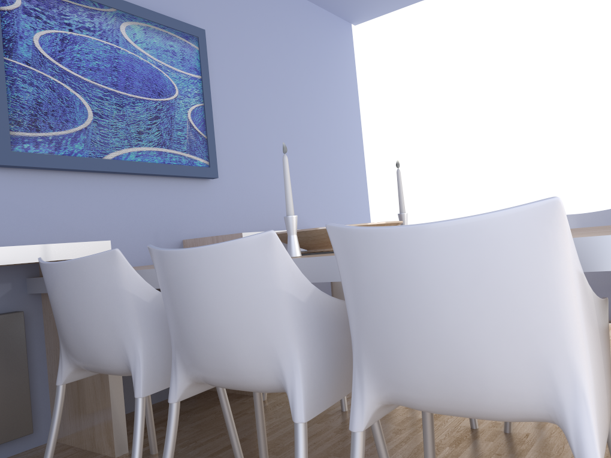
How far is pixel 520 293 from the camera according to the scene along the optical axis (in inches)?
33.3

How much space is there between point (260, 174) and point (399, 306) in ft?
9.00

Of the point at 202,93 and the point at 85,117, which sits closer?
the point at 85,117

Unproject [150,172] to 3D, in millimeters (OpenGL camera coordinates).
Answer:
(-813, 295, -2781)

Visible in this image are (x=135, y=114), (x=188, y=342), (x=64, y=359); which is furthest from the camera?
(x=135, y=114)

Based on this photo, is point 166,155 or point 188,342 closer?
point 188,342

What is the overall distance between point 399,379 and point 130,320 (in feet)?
2.81

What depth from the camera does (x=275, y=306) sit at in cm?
118

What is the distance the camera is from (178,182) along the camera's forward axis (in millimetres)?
3023

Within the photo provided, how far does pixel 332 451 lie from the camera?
1.91m

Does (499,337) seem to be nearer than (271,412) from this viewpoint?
Yes

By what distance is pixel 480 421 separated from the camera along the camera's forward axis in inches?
81.4

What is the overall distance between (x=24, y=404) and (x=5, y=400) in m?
0.08

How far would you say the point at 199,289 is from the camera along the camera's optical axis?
1.23 meters

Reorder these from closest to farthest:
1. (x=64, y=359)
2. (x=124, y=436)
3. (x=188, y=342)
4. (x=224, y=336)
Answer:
1. (x=224, y=336)
2. (x=188, y=342)
3. (x=64, y=359)
4. (x=124, y=436)

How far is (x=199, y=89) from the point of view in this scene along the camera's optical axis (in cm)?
312

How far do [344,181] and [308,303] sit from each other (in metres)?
3.30

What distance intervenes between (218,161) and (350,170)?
156 centimetres

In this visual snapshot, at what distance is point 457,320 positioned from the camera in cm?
89

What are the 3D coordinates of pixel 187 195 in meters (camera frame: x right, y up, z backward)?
(-0.68, 0.19, -3.06)

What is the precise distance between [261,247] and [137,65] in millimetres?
2010

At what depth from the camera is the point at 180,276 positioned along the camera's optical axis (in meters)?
1.27

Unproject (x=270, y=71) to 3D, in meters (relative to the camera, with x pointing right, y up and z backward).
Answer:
(-0.25, 1.13, -3.80)
